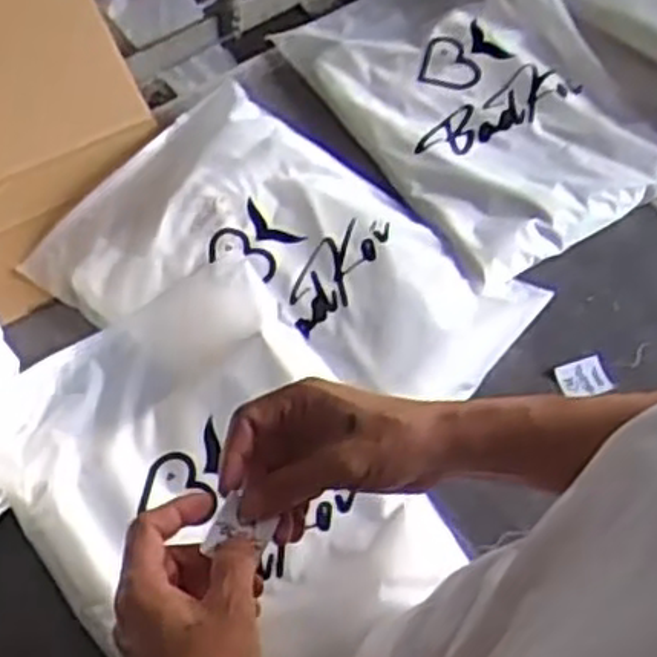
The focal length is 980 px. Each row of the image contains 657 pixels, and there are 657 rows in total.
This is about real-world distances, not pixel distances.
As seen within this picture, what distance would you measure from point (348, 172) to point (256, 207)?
3.48 inches

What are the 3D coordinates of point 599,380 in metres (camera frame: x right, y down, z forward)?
(0.223, 0.043, 0.825)

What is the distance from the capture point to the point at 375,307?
810 mm

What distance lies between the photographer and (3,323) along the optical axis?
796 mm

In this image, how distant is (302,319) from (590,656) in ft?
1.70

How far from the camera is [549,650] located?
0.34 metres

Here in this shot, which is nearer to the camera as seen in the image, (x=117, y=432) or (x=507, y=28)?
(x=117, y=432)

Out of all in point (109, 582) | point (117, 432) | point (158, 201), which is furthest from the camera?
point (158, 201)

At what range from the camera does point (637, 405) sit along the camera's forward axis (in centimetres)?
56.2

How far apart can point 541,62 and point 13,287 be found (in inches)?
20.33

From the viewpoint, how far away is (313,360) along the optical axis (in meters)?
0.77

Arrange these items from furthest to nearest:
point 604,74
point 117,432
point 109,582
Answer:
1. point 604,74
2. point 117,432
3. point 109,582

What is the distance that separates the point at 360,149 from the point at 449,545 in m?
0.38

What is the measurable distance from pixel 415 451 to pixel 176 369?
293 millimetres

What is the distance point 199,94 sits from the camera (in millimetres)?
936

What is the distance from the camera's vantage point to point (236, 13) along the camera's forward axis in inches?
38.76

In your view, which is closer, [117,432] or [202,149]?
[117,432]

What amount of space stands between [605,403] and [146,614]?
0.903 feet

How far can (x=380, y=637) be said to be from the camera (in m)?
0.58

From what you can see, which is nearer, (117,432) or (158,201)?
(117,432)

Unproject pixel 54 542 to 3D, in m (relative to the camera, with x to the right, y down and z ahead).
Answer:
(-0.196, 0.154, 0.691)

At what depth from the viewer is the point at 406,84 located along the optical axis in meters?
0.93

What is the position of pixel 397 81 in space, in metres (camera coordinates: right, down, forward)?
(0.064, -0.230, 0.935)
